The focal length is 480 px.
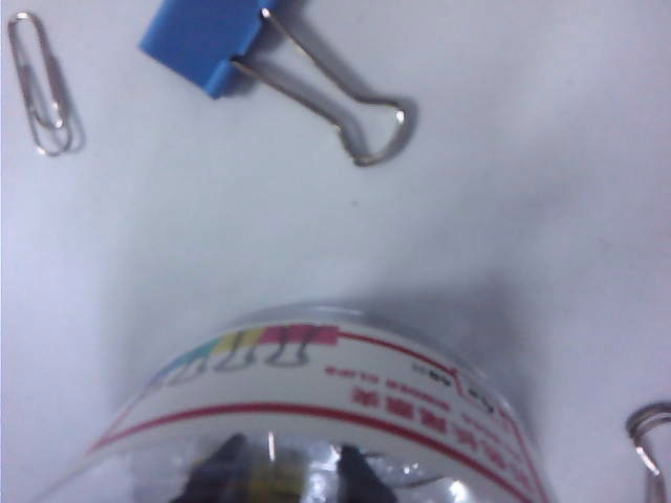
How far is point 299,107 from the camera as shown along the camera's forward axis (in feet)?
0.303

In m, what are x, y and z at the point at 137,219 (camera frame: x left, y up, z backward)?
(0.043, 0.007, -0.102)

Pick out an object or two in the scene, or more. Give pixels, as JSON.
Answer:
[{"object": "yellow clip", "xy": [278, 481]}]

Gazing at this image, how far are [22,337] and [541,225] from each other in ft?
0.388

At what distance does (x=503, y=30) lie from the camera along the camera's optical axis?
0.085 m

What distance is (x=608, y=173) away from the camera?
3.49 inches

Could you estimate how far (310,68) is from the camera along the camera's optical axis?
0.090 meters

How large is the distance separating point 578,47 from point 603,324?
0.173ft

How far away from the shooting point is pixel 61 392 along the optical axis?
0.115 metres

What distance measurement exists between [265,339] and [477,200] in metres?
0.048

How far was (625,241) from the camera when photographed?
0.299ft

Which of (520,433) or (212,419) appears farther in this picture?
(520,433)

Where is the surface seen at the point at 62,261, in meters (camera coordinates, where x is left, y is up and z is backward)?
(0.062, -0.003, -0.106)

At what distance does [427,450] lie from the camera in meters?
0.069

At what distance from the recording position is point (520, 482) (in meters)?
0.074

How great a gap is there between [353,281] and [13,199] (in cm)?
7.6

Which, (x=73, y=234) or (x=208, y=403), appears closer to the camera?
(x=208, y=403)
